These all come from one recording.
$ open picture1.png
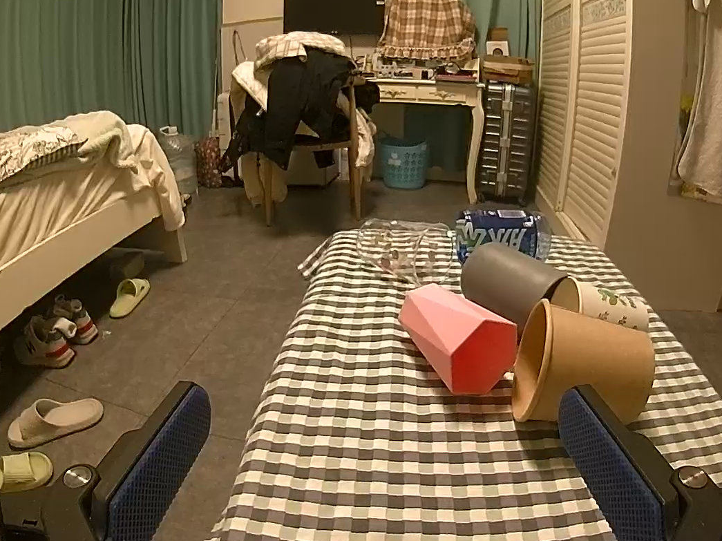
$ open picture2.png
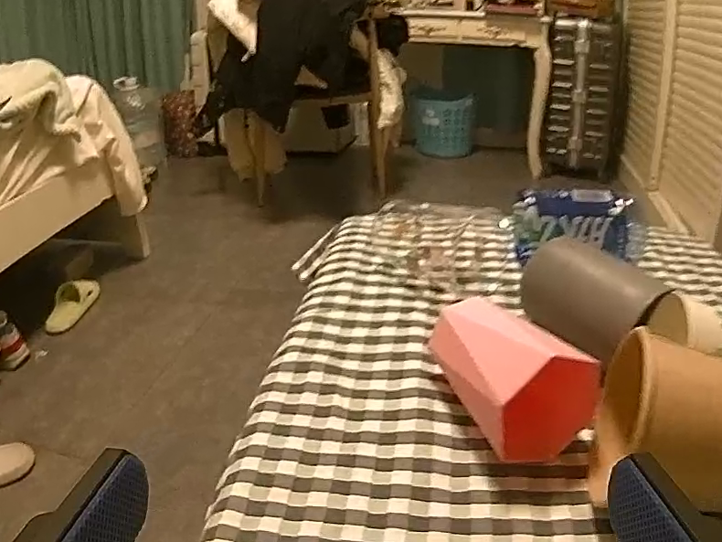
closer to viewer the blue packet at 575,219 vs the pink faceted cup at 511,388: the pink faceted cup
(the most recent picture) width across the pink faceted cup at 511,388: 62 millimeters
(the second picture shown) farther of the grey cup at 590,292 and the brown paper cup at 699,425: the grey cup
